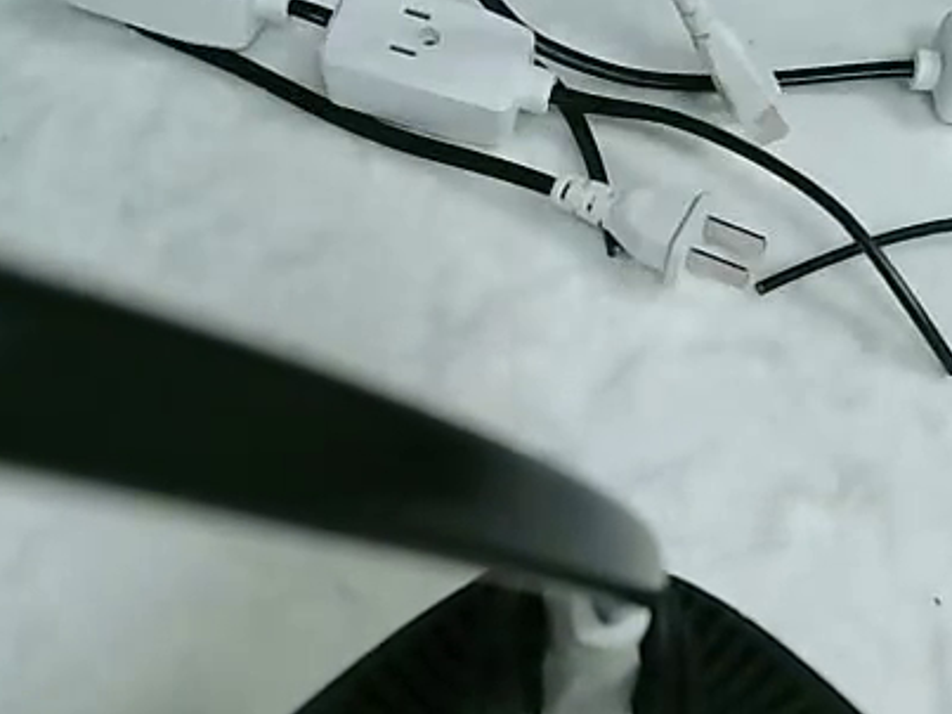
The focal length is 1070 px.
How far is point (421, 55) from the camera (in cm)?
27.9
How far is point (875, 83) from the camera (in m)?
0.308
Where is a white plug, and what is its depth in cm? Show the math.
Location: (669, 230)
Edge pixels: (652, 271), (662, 187)
Span in the image = sqrt((662 - 652)^2 + (271 - 187)^2) = 85 px
Actual span ≈ 2.2 cm
Depth = focal length * actual span / span in the image = 1070 * 2.2 / 85 = 27.7 cm
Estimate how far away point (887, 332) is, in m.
0.267
